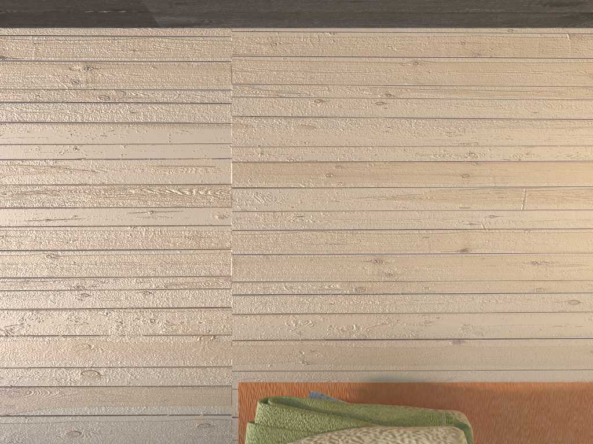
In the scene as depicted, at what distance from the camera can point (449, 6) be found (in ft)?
2.68

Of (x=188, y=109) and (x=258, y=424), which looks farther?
(x=188, y=109)

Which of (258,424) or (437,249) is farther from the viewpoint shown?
(437,249)

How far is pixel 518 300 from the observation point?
2.99ft

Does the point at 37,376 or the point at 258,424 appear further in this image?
the point at 37,376

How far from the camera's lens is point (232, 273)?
0.91 meters

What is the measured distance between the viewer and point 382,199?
35.8 inches

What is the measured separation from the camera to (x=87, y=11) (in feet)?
2.75

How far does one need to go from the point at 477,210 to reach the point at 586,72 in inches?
12.3

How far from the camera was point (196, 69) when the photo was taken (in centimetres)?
91

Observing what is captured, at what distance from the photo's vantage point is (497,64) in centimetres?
91

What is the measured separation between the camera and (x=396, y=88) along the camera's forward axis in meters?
0.91

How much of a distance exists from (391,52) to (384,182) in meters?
0.23

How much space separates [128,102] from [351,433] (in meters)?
0.67

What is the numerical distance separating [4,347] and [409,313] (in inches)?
28.4

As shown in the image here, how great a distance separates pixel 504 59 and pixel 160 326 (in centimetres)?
77

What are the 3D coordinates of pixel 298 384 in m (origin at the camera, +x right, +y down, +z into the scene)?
(0.00, 0.29, 0.91)

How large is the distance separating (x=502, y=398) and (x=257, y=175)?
0.59m

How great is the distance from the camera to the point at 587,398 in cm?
91

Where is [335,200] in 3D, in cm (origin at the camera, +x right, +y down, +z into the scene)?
(7, -4, 91)

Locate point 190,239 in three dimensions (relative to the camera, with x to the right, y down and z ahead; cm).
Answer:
(-19, 3, 91)
